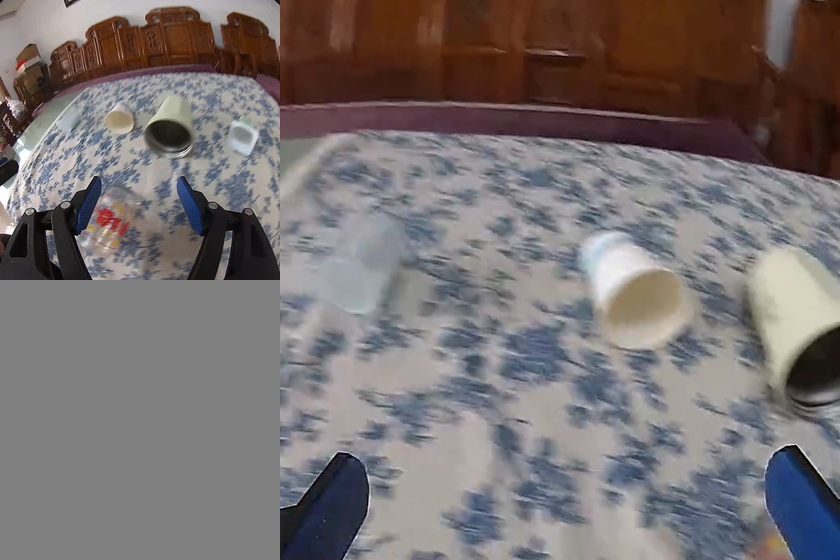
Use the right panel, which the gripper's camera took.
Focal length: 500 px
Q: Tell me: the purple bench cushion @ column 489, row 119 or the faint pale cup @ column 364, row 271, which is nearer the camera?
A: the faint pale cup
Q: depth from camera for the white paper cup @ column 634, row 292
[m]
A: 0.352 m
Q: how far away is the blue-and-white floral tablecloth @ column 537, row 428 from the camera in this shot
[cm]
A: 30.7 cm
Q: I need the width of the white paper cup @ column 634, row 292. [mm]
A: 63 mm
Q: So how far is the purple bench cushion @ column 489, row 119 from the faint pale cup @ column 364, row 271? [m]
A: 0.864 m
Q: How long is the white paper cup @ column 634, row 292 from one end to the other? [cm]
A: 9.9 cm
